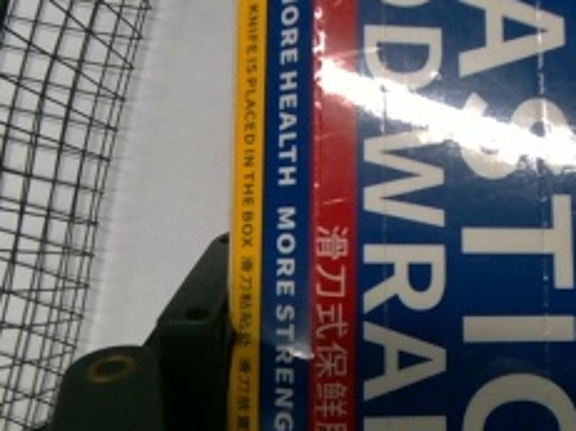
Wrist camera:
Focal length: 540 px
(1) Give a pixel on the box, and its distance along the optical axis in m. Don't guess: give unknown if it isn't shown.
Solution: (457, 203), 0.07 meters
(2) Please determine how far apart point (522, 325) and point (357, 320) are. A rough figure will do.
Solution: 0.02 meters
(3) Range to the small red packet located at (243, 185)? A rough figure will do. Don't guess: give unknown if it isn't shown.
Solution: unknown
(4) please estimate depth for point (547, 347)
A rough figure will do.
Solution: 0.07 meters
